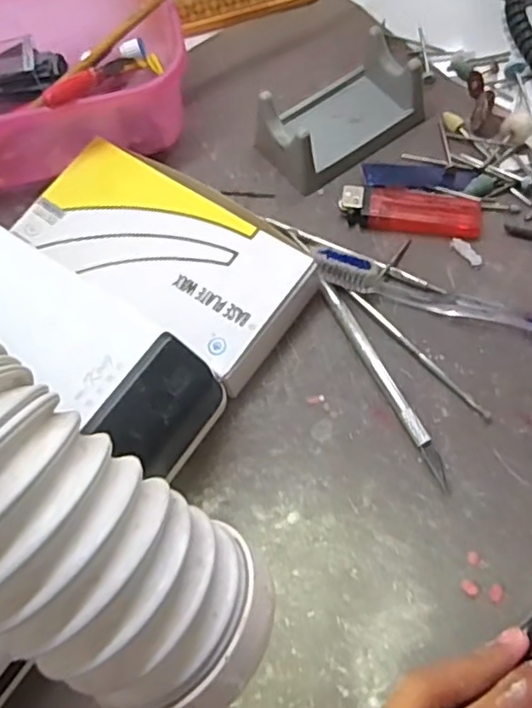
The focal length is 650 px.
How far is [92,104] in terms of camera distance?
0.387 metres

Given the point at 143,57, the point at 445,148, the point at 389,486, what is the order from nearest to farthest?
1. the point at 389,486
2. the point at 445,148
3. the point at 143,57

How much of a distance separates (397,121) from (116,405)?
0.252 m

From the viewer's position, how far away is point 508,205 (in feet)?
1.216

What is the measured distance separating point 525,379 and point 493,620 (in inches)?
4.64

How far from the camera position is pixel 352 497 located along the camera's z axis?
31.4 centimetres

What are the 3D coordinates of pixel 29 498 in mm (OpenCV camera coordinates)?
(-58, 35, 166)

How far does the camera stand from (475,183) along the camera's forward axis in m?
0.375

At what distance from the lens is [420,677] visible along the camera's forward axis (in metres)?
0.235

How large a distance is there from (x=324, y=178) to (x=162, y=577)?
27.0 cm

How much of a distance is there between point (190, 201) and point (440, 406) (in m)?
0.171

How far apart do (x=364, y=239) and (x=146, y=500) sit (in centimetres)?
23.0

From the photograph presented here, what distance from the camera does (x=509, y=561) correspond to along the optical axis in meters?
0.295

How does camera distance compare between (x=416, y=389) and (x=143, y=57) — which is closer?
(x=416, y=389)

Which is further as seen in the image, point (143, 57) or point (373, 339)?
point (143, 57)

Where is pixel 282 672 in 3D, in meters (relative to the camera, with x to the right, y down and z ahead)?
(0.008, 0.138, 0.287)

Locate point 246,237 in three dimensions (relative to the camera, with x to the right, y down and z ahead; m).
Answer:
(-0.010, -0.061, 0.343)

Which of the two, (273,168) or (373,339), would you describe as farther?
(273,168)

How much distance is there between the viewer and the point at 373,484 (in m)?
0.316

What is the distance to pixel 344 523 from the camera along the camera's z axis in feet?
1.015

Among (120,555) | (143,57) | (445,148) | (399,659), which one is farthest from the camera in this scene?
(143,57)

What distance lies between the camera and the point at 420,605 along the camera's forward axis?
0.292 metres

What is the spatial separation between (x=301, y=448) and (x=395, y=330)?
0.081 m
